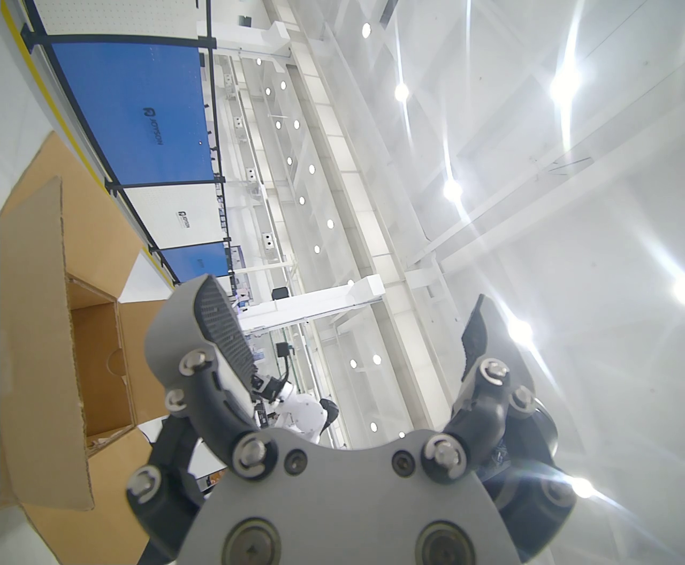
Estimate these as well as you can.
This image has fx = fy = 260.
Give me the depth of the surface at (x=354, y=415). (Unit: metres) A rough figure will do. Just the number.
6.5
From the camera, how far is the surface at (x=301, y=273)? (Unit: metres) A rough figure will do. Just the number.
7.2
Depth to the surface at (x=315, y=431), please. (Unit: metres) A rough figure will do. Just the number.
0.6
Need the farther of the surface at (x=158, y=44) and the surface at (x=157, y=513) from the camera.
surface at (x=158, y=44)
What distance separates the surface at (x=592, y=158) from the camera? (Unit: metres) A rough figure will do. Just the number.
2.5
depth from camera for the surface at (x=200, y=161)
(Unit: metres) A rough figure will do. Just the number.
2.5
